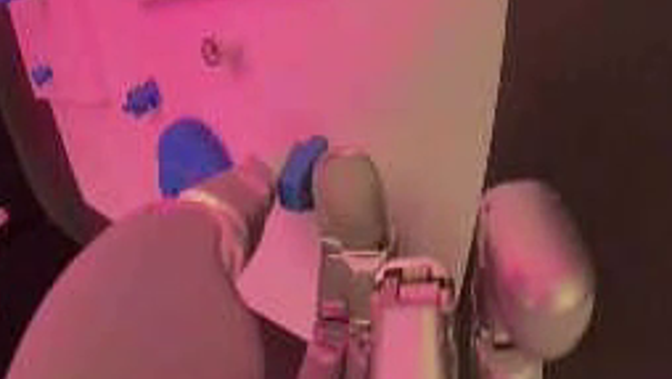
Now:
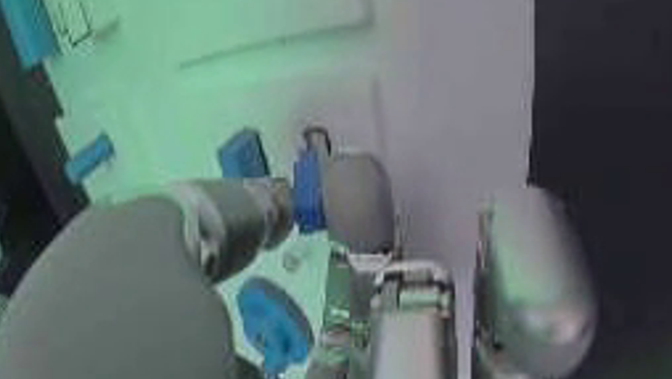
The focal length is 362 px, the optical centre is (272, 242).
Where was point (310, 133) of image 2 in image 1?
out of view
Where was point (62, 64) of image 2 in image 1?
out of view
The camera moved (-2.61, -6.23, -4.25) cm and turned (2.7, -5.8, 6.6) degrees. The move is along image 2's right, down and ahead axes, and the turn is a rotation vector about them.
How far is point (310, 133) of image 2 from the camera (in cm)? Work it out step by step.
Match in image 1: out of view, so can't triangulate
Estimated depth: about 14.0 cm
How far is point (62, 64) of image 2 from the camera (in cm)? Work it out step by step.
Match in image 1: out of view, so can't triangulate
Estimated depth: about 27.6 cm
